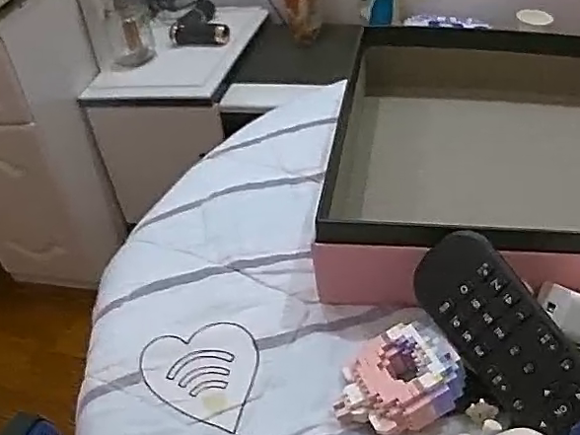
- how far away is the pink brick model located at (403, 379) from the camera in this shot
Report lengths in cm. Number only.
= 28.0
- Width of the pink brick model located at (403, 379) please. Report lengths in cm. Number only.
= 6.1
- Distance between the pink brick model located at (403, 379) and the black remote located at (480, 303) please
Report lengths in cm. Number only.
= 5.1
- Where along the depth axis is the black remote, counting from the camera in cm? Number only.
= 27.1
